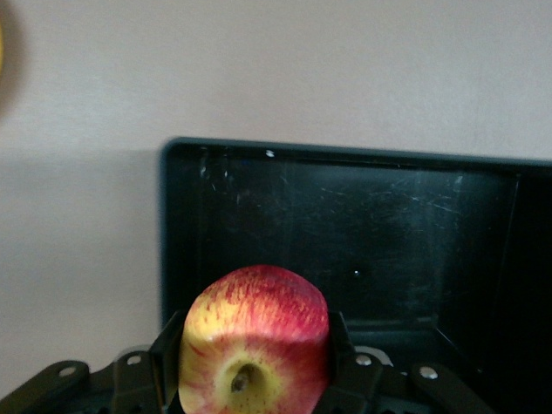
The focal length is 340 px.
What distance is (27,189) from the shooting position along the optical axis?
29.4 cm

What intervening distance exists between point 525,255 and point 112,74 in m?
0.398

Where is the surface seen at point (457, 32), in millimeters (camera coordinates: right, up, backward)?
(158, 152, -292)

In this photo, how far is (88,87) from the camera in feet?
0.926

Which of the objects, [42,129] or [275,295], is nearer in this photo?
[275,295]

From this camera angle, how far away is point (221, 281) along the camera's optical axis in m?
0.147

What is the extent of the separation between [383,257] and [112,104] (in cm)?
27.8

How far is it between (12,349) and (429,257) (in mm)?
406

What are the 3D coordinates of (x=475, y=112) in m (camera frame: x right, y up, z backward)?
(0.182, 0.086, -0.305)

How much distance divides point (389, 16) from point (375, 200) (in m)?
0.158

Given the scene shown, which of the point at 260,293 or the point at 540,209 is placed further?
the point at 540,209

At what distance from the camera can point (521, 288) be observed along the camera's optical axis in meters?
0.308

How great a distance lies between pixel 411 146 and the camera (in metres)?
0.307

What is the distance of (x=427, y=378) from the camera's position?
0.333 ft

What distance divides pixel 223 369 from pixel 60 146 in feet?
0.851

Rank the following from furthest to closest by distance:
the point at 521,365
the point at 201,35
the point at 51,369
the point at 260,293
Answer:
the point at 521,365, the point at 201,35, the point at 260,293, the point at 51,369

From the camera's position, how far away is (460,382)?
0.331 feet

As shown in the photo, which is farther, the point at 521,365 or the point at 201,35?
the point at 521,365

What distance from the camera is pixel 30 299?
12.24 inches

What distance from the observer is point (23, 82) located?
279mm

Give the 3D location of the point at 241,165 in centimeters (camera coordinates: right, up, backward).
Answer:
(-3.1, 3.7, -29.9)

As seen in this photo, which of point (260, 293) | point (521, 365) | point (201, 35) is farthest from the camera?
point (521, 365)

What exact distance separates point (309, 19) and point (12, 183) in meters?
0.290
